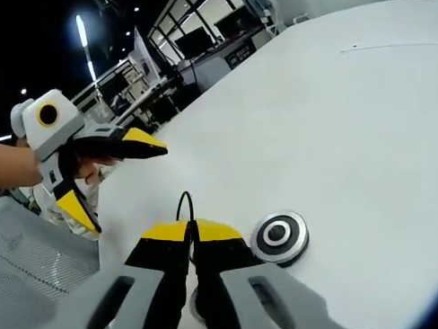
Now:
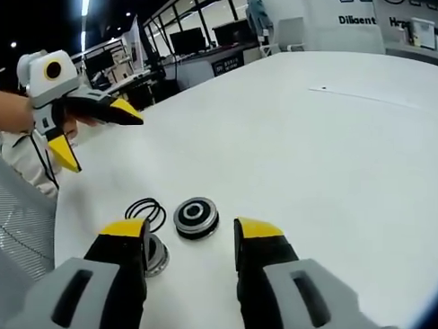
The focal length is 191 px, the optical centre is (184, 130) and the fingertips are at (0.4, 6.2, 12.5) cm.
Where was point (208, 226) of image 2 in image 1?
[299, 251]
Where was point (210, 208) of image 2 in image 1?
[298, 224]
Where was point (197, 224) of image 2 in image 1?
[285, 251]
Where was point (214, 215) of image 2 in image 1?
[305, 233]
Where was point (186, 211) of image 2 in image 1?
[267, 234]
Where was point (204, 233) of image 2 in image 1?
[294, 259]
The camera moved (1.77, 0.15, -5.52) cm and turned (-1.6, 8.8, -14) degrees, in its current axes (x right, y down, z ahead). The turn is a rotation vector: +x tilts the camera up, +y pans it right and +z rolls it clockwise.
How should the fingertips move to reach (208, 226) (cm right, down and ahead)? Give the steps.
Match in image 1: (299, 251)
Lens distortion: too large to triangulate
Depth ~ 15.3 cm
Right of the camera ~ 2.1 cm
Down from the camera ~ 8.5 cm
Offset = (right, down, depth) - fingertips = (2.1, 8.5, 15.3) - (0.4, 6.2, 12.5) = (1.7, 2.3, 2.8) cm
Would the fingertips close on that exact spot? no
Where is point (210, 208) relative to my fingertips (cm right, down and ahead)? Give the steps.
Match in image 1: (298, 224)
Lens distortion: too large to triangulate
Depth ~ 16.7 cm
Right of the camera ~ 2.4 cm
Down from the camera ~ 7.2 cm
Offset = (right, down, depth) - fingertips = (2.4, 7.2, 16.7) - (0.4, 6.2, 12.5) = (2.0, 1.0, 4.2) cm
Would the fingertips close on that exact spot? no
